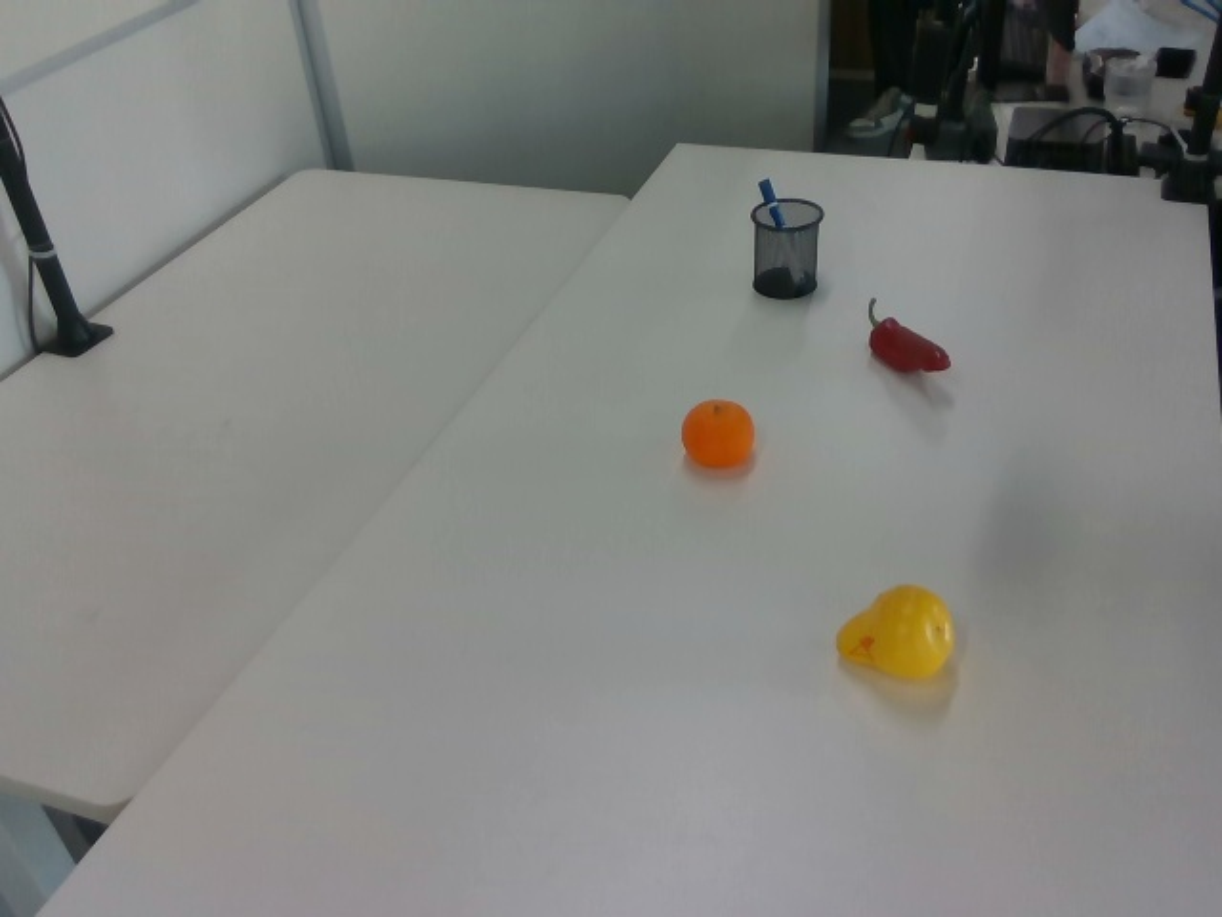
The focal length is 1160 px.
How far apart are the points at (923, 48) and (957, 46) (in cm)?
4.7
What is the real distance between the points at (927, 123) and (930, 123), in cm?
0.3
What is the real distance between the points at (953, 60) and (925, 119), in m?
0.054
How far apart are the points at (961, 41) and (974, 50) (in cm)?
5.5
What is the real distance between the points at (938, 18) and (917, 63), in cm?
4.4
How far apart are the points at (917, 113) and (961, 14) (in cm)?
8.2
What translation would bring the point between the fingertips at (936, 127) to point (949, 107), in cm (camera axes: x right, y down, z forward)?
2.0, -2.6, 2.9
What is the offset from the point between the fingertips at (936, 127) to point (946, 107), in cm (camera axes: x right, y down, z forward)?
1.7, -2.6, 3.0
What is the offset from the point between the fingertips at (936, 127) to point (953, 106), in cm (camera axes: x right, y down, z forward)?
2.3, -2.7, 2.6
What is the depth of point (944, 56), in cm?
92.8
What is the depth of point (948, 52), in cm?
92.7
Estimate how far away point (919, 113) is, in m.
0.974
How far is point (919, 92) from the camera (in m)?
0.948
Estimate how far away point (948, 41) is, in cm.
92.2
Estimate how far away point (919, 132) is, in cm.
98.4
